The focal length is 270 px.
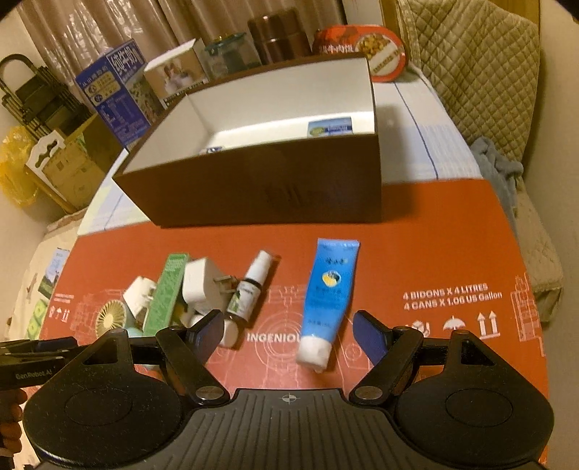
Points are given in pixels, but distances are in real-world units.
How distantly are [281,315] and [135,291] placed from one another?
19.4cm

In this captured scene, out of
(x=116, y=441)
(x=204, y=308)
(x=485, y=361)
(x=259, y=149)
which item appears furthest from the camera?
(x=204, y=308)

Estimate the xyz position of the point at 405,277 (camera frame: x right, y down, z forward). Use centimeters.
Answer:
(11.7, 2.7, 25.3)

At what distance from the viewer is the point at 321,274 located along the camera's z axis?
0.27m

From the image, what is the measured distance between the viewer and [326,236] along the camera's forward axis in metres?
0.31

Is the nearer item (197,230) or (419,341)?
(419,341)

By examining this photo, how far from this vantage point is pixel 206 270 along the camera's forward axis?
10.04 inches

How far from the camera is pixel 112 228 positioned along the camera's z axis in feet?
1.50

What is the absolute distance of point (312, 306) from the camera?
0.24 m

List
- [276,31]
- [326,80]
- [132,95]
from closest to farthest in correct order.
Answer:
1. [326,80]
2. [276,31]
3. [132,95]

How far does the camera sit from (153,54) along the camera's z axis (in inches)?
45.01

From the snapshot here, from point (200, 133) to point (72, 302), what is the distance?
1.376ft

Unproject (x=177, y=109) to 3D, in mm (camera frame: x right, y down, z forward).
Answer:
(-205, -261, 422)

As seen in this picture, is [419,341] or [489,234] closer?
[419,341]

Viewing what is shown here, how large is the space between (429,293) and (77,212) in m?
1.63

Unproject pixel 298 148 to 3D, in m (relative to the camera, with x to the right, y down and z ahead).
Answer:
(0.008, -0.090, 0.226)

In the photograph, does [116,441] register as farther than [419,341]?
No

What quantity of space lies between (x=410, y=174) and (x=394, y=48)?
311mm

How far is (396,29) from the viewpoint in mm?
448

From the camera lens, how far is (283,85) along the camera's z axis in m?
0.40

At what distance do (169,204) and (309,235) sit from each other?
0.19 meters

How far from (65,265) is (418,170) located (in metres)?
0.70

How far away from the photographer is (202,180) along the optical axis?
28.6cm
